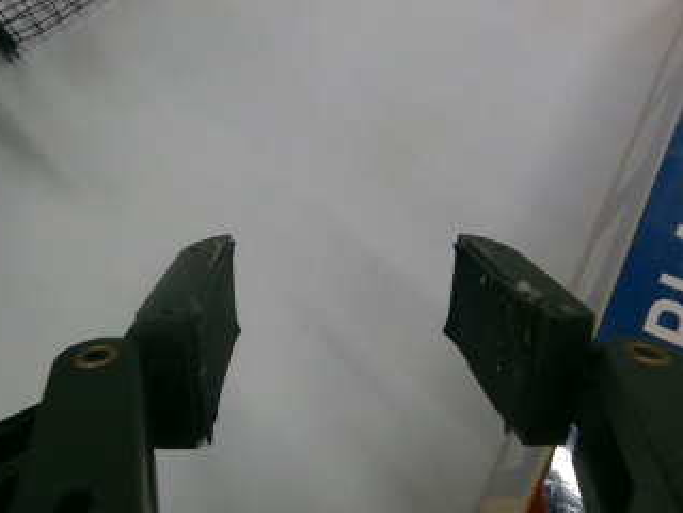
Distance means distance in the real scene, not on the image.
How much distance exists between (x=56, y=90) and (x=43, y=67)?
24 mm

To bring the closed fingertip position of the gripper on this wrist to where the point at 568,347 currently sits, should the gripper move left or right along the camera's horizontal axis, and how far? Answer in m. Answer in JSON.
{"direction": "right", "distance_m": 0.033}

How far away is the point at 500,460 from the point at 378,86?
168 mm

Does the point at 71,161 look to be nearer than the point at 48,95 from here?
Yes

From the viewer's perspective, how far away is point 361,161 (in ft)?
0.67

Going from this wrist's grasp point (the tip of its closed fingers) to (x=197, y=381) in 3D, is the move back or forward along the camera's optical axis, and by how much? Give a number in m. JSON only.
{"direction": "back", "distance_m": 0.039}

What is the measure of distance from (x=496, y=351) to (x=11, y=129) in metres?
0.26

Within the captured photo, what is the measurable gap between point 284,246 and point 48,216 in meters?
0.11

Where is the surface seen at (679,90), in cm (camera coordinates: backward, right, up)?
(-15.3, 10.7, 5.3)

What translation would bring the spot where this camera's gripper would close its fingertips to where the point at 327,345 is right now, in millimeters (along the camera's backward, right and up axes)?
(-55, -8, -23)

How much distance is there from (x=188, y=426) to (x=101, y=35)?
27.2cm

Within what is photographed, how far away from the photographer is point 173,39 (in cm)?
25.5

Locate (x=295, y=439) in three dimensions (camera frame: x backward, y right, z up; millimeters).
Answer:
(-153, -15, -61)

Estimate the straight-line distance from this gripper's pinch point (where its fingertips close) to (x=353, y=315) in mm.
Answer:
61

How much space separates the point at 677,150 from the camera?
13.4 centimetres

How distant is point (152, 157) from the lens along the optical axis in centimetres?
21.6

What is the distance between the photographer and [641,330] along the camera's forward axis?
111 mm

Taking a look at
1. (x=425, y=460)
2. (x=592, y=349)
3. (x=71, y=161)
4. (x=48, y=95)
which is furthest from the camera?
(x=48, y=95)

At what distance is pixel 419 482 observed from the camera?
0.476 ft

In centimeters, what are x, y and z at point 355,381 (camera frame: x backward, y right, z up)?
(-16.1, 0.5, -4.3)

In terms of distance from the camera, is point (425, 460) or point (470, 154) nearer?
point (425, 460)

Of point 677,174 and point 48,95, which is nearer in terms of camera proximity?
point 677,174

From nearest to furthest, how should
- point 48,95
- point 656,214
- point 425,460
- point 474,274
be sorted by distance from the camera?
point 474,274 → point 656,214 → point 425,460 → point 48,95

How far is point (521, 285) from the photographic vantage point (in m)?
0.08

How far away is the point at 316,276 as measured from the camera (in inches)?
7.10

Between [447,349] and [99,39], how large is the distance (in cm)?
25.8

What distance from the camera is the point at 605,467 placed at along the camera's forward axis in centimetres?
6.9
